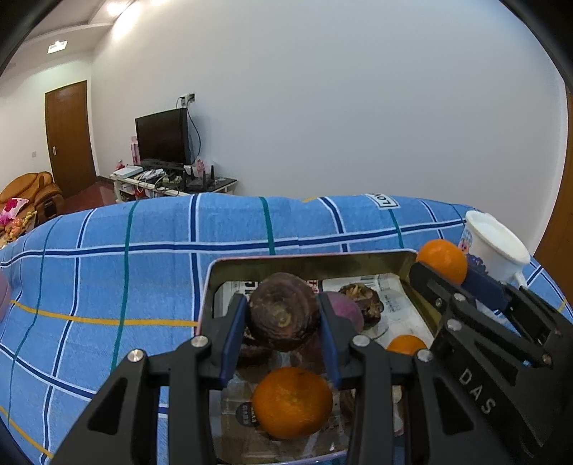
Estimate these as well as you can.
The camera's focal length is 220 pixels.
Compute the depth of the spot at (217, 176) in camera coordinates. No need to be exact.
153 centimetres
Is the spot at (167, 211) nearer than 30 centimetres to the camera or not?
Yes
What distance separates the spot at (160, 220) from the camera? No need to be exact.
21 centimetres
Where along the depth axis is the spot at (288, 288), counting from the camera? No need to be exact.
11 centimetres
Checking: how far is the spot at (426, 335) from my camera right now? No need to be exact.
16 centimetres
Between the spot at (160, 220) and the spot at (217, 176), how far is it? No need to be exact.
145 centimetres
